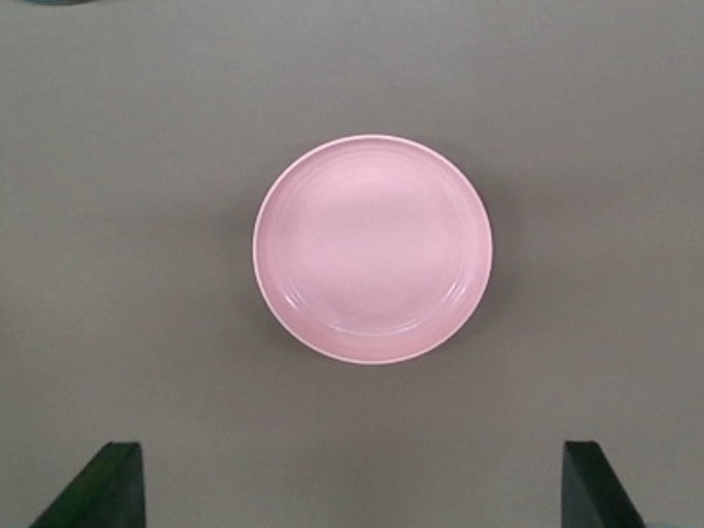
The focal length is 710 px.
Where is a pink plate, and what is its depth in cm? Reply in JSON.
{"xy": [371, 250], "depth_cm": 60.8}
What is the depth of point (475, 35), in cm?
57.7
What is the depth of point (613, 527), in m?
0.115
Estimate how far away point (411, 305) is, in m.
0.616
